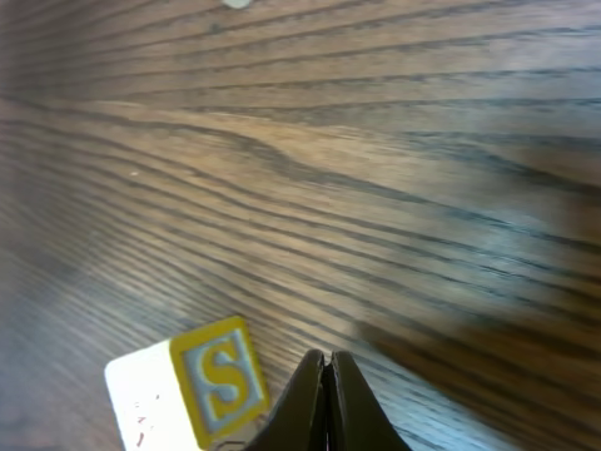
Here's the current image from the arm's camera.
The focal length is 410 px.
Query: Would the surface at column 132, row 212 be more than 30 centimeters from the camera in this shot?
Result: No
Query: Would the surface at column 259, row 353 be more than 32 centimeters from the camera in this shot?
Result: No
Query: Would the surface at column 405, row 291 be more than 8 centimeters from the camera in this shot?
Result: Yes
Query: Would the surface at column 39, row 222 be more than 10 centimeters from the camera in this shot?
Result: Yes
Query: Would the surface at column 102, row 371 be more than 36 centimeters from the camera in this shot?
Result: No
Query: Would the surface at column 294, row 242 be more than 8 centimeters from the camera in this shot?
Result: Yes
